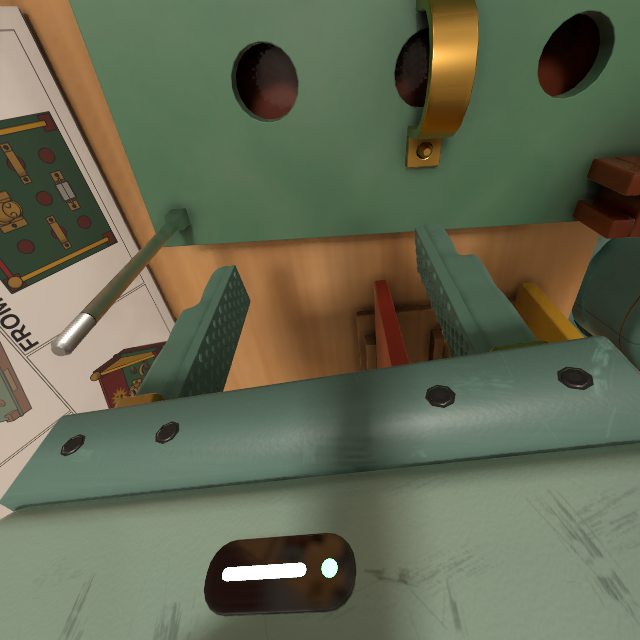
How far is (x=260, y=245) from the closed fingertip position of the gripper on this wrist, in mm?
122

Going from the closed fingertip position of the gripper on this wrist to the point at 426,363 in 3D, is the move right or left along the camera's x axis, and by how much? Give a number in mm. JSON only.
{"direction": "right", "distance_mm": 17}

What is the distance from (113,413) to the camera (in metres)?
0.07

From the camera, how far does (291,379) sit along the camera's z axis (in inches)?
13.58

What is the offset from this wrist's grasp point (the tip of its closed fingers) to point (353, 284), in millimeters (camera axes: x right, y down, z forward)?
(24, -5, 128)

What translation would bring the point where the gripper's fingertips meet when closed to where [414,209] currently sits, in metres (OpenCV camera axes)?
(0.049, -0.037, 0.040)

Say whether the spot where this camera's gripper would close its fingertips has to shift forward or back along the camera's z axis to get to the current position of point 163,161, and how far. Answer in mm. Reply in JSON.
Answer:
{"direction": "forward", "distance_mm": 27}

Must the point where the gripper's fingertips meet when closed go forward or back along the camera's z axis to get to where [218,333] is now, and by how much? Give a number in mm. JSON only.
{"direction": "back", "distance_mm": 28}

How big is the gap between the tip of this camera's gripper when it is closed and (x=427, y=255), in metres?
0.05

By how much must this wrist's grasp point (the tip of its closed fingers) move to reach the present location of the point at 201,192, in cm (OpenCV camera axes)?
(-6.6, -4.5, 3.6)

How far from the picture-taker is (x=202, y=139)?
17.2cm

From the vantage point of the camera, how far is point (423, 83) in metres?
0.19

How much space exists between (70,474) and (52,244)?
201 mm

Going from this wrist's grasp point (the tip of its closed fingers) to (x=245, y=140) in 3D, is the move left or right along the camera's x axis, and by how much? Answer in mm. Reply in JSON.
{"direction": "left", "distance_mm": 39}

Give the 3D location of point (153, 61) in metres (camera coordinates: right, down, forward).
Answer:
(-0.073, -0.113, 0.154)

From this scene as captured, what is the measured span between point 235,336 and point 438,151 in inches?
5.12

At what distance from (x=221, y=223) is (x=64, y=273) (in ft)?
0.36

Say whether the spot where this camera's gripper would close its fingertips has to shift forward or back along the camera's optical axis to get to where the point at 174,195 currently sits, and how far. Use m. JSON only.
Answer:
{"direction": "forward", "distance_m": 0.038}

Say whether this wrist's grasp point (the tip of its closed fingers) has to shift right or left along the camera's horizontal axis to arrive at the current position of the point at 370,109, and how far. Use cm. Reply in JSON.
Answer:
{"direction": "right", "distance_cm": 2.1}

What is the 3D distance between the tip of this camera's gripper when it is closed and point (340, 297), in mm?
136
